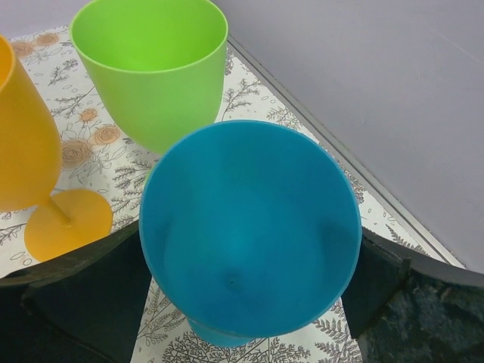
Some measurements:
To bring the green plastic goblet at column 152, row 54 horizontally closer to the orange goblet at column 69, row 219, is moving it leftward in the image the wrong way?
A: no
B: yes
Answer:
A
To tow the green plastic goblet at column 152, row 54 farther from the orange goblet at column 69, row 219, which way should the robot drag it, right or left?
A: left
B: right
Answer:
B
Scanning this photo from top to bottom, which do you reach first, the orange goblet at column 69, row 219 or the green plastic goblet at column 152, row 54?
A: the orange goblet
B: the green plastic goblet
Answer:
B
